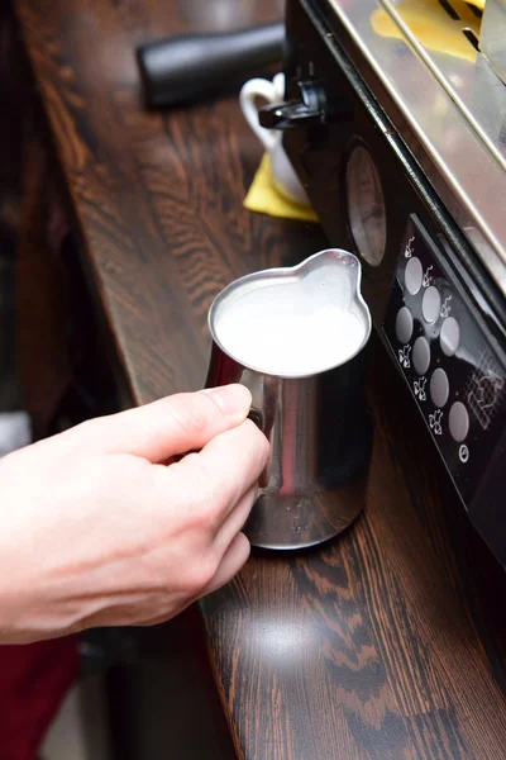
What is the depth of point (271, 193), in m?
0.832
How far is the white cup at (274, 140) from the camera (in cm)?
79.1
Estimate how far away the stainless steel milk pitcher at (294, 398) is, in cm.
50.2
